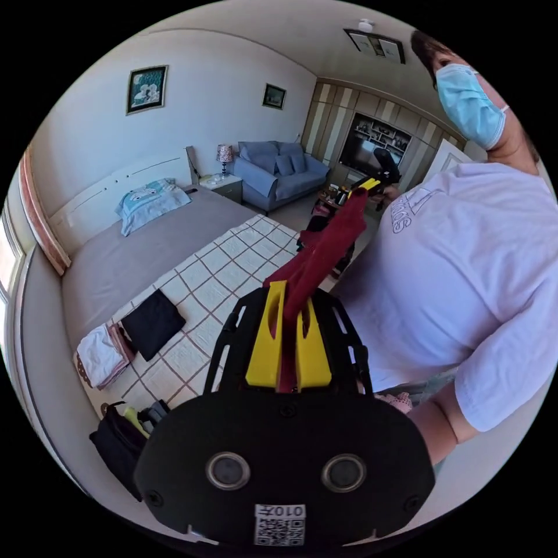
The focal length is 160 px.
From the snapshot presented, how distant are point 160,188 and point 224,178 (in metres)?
1.09

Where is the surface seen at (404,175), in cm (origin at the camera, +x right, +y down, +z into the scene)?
(282.8, -249.4, 255.2)

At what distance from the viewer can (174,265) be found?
974 mm

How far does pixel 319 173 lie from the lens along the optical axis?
3304 millimetres

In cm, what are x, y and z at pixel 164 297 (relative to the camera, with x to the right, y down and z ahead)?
(-67.4, 7.9, 80.1)

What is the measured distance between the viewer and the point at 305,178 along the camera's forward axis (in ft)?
9.38

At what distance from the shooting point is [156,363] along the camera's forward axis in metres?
0.59

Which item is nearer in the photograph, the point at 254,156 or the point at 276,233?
the point at 276,233

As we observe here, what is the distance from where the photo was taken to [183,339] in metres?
0.70

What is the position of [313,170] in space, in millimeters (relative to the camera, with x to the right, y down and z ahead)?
(797, -2760, 3311)

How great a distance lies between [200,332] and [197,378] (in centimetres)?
23.3

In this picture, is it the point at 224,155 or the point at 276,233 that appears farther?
the point at 224,155

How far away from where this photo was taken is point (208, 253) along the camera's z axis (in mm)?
1089

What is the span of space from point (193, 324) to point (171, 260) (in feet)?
1.79

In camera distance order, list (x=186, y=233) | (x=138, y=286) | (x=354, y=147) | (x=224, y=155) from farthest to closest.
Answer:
1. (x=354, y=147)
2. (x=224, y=155)
3. (x=186, y=233)
4. (x=138, y=286)

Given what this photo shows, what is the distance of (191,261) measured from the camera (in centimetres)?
101.7

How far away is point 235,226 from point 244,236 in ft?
0.60

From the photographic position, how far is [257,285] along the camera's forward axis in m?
0.97

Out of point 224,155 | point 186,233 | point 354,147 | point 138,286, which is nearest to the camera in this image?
point 138,286

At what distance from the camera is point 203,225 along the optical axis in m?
1.29

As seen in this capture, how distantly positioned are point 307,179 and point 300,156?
0.89m

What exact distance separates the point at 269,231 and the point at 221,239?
42.0 centimetres

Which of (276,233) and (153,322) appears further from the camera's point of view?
(276,233)
